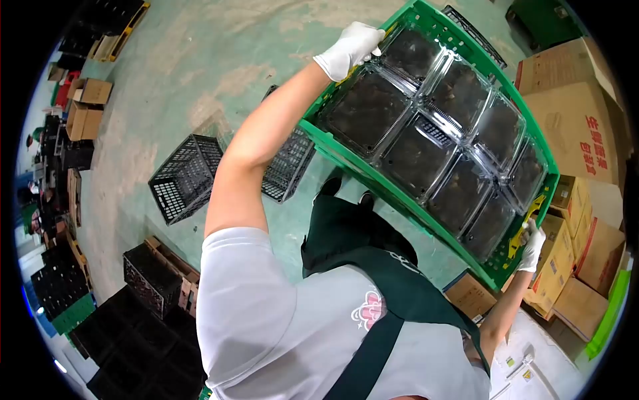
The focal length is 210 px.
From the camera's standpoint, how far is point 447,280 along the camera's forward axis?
1.32 metres

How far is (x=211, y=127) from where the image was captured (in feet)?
3.92

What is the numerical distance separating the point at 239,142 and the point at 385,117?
0.27 m

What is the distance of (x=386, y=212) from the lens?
4.260 feet

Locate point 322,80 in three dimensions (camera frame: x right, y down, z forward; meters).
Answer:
(-0.006, -0.164, 0.234)

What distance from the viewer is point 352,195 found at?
131.4cm

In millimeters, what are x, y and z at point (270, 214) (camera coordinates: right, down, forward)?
(-349, 56, 1234)

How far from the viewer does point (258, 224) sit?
0.21 m

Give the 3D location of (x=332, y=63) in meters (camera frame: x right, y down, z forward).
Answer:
(0.008, -0.188, 0.225)

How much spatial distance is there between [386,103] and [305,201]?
1010 millimetres

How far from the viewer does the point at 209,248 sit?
7.02 inches

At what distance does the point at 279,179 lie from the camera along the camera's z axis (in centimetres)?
127.6

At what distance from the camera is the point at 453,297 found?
4.036ft

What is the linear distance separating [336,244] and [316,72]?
326 mm

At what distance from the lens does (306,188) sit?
129.6 cm

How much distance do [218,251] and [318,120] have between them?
27.8 centimetres
